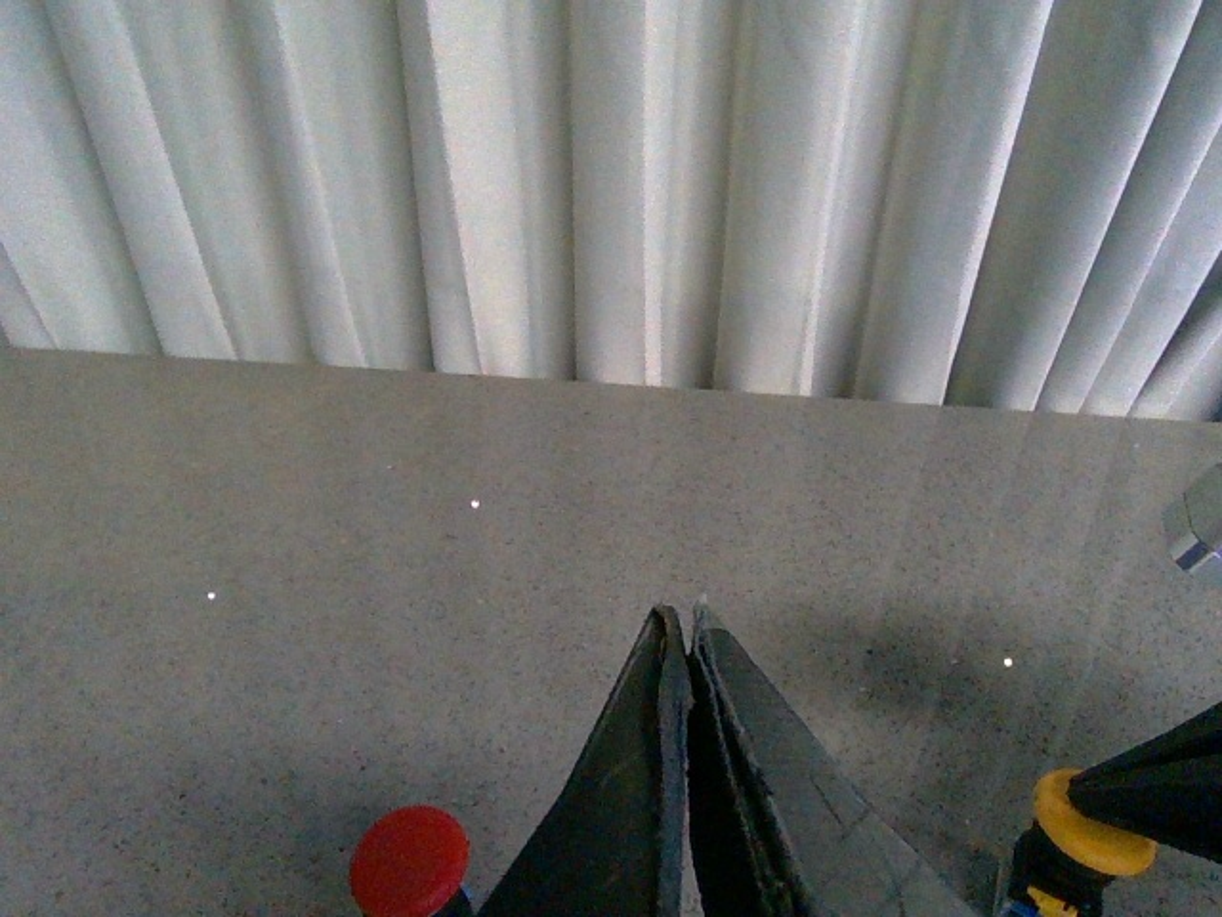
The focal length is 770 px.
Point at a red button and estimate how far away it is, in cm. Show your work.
Position in the image: (411, 862)
Edges: (352, 860), (468, 860)
Apparent size = 468 − 352 = 116 px
True size ≈ 3.8 cm
Distance from the camera = focal length × true size ÷ apparent size = 770 × 3.8 ÷ 116 = 25.2 cm
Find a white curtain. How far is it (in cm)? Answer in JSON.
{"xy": [611, 191], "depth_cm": 61.6}
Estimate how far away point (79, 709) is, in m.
0.389
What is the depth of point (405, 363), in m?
0.760
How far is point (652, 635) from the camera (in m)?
0.090
